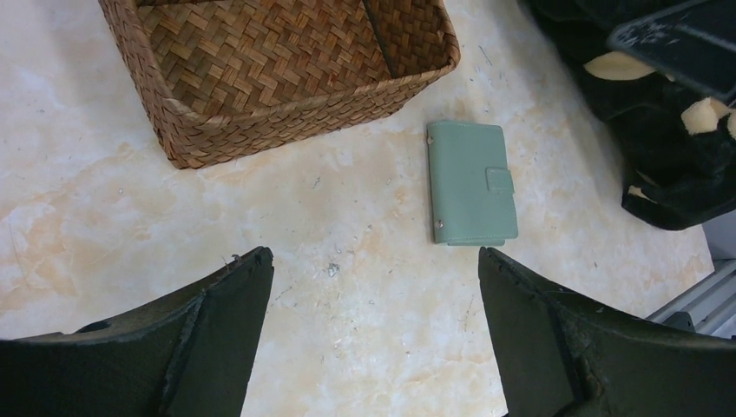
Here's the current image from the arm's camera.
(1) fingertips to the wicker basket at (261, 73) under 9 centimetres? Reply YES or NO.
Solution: NO.
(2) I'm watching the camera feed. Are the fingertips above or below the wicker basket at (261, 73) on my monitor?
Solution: Below.
